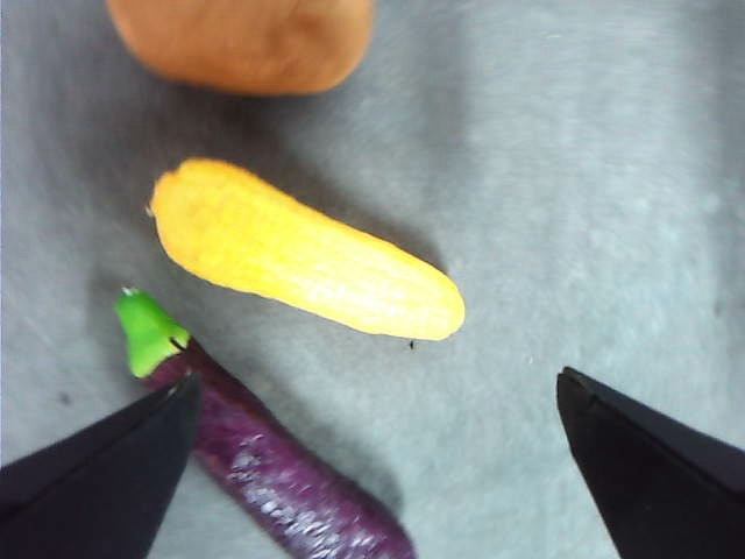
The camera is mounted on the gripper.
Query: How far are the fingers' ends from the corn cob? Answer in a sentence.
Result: Distance from the claw tips to the corn cob is estimated at 8.0 centimetres.
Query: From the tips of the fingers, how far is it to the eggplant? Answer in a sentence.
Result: From the end effector fingertips to the eggplant it is 9.4 centimetres.
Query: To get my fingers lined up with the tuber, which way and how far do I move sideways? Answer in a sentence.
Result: The left/right gap between the gripper fingers and the tuber measures 4.5 centimetres left.
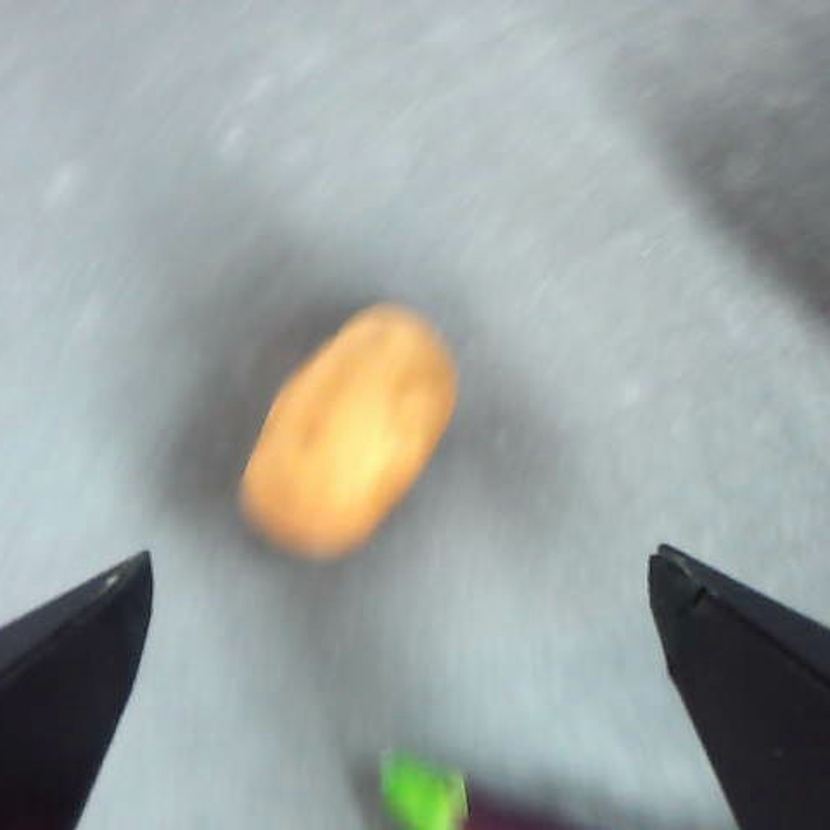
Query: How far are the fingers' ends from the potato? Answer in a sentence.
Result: Distance from the claw tips to the potato is estimated at 14.6 centimetres.
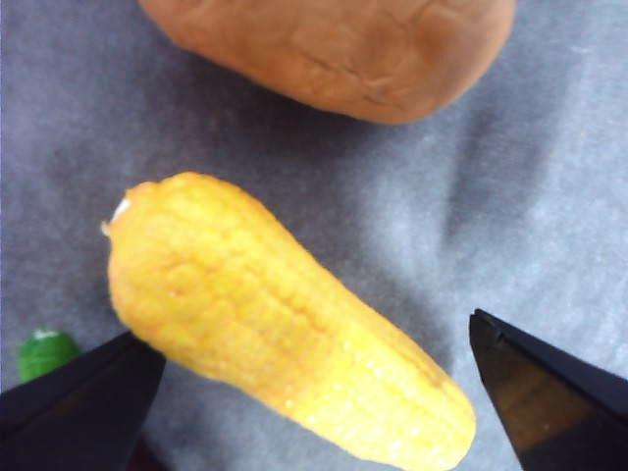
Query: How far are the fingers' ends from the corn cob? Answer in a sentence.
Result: Distance from the claw tips to the corn cob is estimated at 2.5 centimetres.
